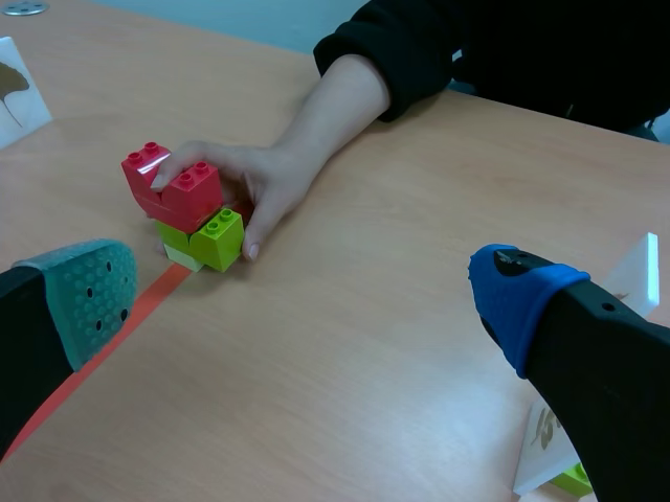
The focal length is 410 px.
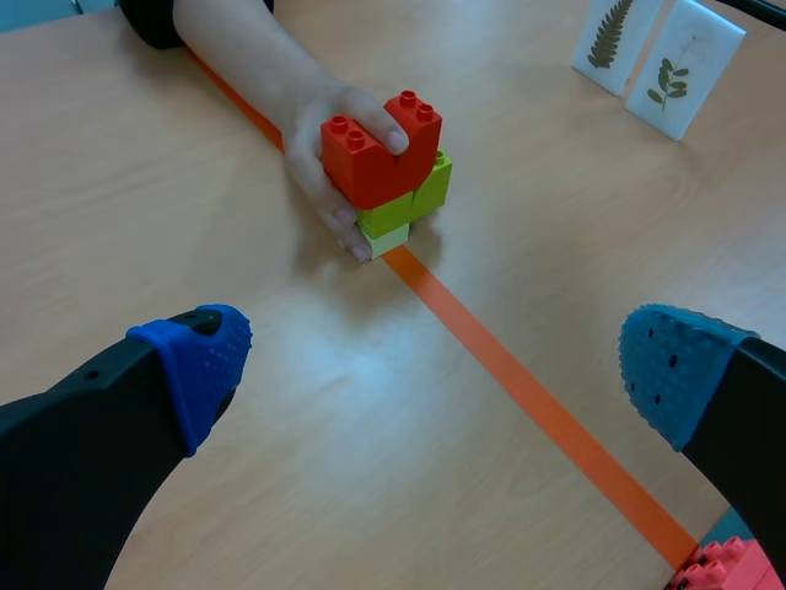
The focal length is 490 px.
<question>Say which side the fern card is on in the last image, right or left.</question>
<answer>Right.</answer>
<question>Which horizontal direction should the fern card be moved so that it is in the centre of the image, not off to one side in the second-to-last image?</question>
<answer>Right.</answer>
